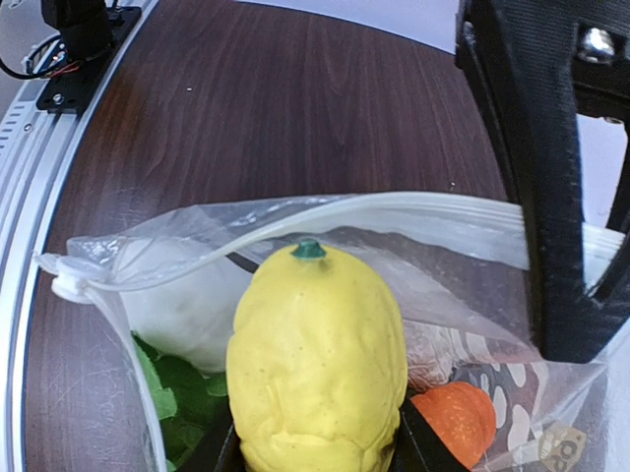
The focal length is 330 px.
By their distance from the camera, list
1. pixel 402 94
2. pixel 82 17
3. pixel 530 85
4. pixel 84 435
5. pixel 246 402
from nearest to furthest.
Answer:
pixel 530 85, pixel 246 402, pixel 84 435, pixel 82 17, pixel 402 94

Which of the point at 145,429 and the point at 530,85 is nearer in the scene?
the point at 530,85

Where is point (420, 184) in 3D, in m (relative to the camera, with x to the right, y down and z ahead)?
(0.110, -0.054, 0.351)

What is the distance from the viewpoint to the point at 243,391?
66 millimetres

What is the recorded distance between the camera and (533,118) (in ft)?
0.14

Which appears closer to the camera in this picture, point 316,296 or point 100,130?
point 316,296

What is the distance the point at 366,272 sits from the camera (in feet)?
0.26

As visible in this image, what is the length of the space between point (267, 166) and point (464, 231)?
10.61 inches

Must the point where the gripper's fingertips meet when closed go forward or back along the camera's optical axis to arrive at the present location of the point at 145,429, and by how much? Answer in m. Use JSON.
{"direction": "forward", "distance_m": 0.112}

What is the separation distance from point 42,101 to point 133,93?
0.11 metres

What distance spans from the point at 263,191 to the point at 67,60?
297mm

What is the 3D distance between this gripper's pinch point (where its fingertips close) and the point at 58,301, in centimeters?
25.5

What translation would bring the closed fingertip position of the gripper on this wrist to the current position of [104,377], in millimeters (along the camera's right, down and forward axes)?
(-172, 59, 118)

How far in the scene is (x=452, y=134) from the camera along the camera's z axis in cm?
39.6

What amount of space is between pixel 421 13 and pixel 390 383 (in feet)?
1.88

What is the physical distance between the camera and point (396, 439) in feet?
0.24

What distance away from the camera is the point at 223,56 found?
1.159ft

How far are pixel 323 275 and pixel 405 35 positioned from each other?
1.769ft

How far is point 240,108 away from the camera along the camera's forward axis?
1.082ft

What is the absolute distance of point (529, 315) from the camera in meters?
0.06

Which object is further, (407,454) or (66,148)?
(66,148)

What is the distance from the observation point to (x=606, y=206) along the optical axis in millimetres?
408

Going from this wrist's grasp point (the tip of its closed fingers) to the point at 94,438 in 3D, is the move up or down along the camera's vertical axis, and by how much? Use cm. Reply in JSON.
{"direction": "down", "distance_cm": 10.8}

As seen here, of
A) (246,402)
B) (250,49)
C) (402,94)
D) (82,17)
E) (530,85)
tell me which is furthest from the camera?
(402,94)

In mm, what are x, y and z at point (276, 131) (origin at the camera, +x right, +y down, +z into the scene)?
(-45, -105, 329)

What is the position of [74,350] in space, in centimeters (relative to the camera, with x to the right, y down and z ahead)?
(-20.0, 9.5, 20.9)

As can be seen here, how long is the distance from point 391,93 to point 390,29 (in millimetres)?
173
